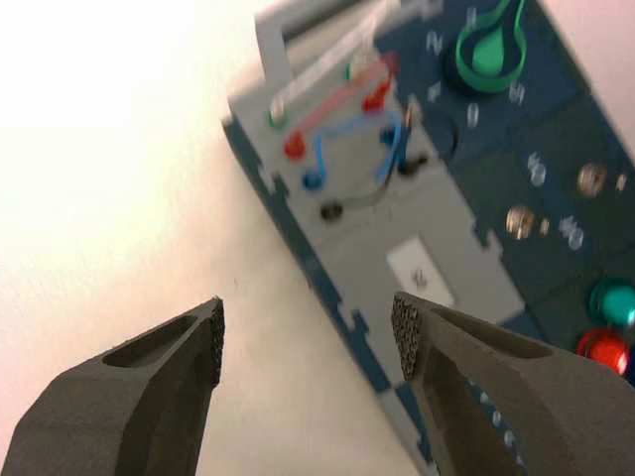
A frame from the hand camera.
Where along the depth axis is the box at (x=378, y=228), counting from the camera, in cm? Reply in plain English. Somewhere near 28.0 centimetres.
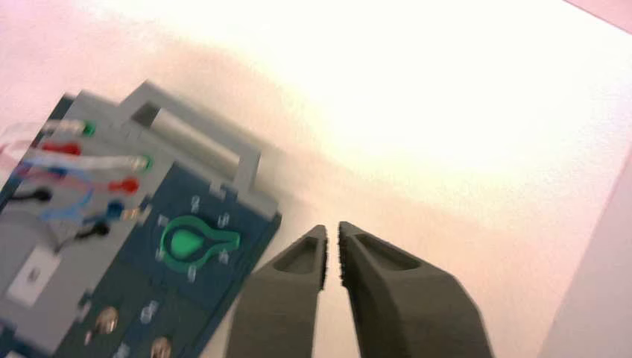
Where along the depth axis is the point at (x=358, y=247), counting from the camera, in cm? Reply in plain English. Somewhere near 10.5 centimetres.
